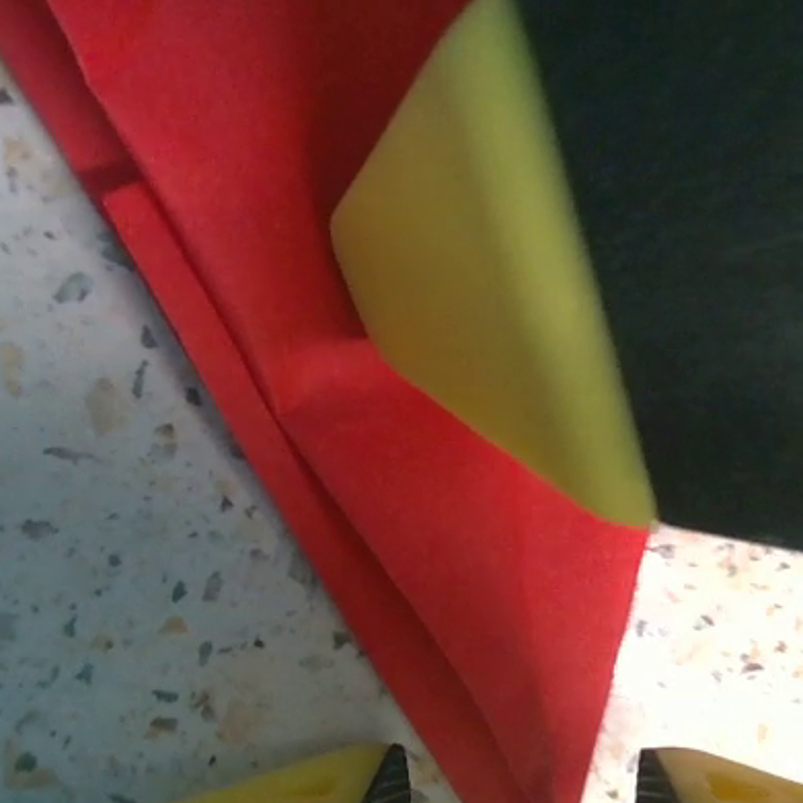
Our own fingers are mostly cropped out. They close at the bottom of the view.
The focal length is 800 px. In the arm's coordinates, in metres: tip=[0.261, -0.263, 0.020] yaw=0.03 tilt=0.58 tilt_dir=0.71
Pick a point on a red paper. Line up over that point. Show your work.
Red paper: at (216, 124)
Where the gripper would land: (493, 757)
Error right in the image ~ -0.030 m
Error up in the image ~ 0.072 m
Image right, in the arm's axes = (cos(yaw), sin(yaw)) = (cos(0.03), sin(0.03)) = (1.000, 0.030)
Image up, in the arm's axes = (-sin(yaw), cos(yaw)) = (-0.030, 1.000)
Move = error right * image right + error up * image up = -0.030 * (1.000, 0.030) + 0.072 * (-0.030, 1.000) = (-0.032, 0.071) m
New position = tip + move = (0.261, -0.263) + (-0.032, 0.071) = (0.229, -0.192) m
Length of the move = sqrt((-0.032)**2 + 0.071**2) = 0.078 m
Lined up already (within 0.02 m)? 0.078 >= 0.02, so no
